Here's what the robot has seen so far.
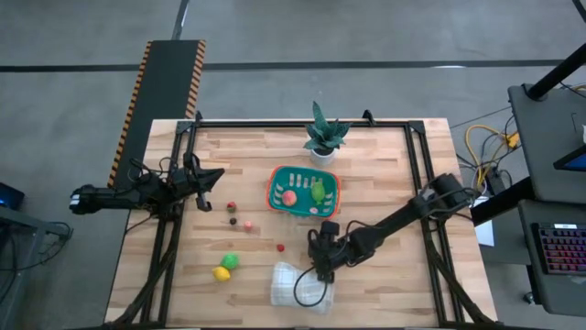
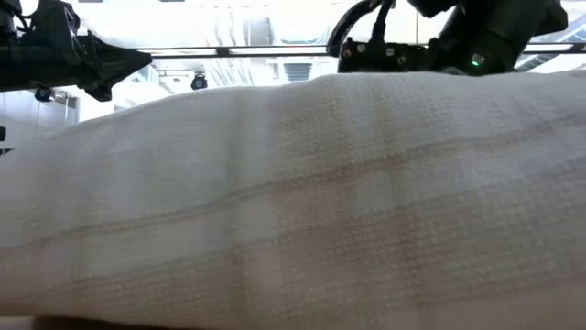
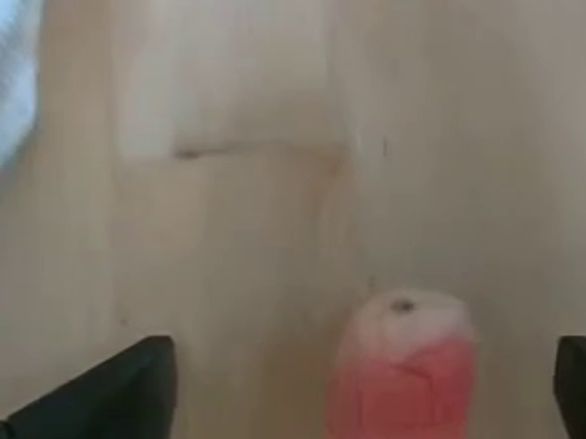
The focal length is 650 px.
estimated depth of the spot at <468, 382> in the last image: 0.11 m
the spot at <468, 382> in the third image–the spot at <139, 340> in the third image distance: 0.05 m
